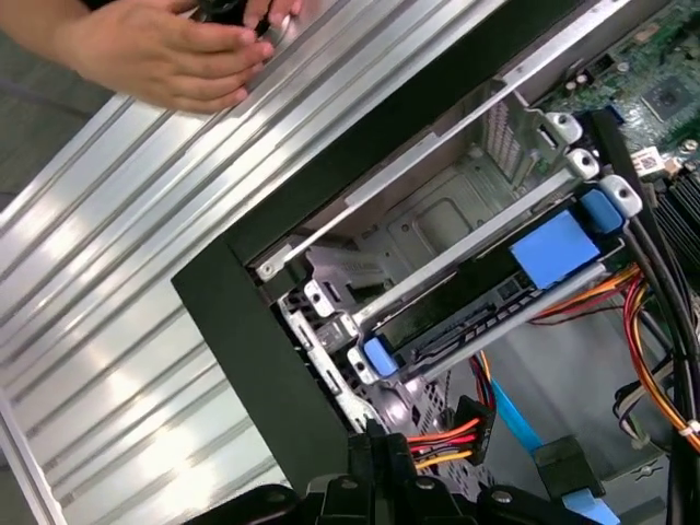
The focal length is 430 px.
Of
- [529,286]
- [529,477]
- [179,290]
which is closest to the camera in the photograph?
[529,286]

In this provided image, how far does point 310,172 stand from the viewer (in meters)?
0.178

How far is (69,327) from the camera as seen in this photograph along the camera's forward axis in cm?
43.6

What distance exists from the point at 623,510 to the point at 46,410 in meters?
0.515

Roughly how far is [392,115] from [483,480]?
0.251 meters

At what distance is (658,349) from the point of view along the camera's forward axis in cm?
28.8

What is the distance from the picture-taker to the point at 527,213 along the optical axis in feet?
0.579

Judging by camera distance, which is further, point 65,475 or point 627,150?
point 65,475

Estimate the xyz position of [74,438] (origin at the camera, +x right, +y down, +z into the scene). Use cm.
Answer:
(-28.1, 17.4, 43.6)

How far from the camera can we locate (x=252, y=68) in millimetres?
353

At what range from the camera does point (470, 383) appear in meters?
0.328

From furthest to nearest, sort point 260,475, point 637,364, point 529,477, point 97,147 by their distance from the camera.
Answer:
point 97,147 > point 260,475 > point 529,477 > point 637,364

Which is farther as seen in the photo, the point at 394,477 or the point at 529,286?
the point at 529,286

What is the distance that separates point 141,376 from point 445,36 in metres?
0.404

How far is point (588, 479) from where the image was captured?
11.6cm

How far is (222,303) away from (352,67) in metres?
0.251

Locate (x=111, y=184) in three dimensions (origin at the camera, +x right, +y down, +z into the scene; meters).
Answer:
(-0.233, -0.081, 0.418)

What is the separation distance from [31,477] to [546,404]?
0.510 m

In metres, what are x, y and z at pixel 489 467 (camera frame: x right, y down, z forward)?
(0.104, 0.150, 0.322)

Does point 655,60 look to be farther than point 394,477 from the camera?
Yes

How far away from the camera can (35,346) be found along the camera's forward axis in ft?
1.467

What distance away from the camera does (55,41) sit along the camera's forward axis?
1.258 ft

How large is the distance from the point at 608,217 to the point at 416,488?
0.121 m
